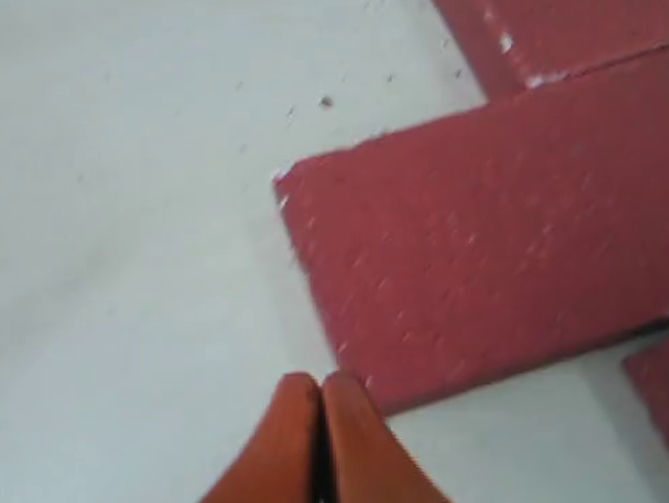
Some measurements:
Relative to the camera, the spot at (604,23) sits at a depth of thirteen inches.
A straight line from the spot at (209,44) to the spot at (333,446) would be thirteen inches long.
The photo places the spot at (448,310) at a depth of eleven inches.
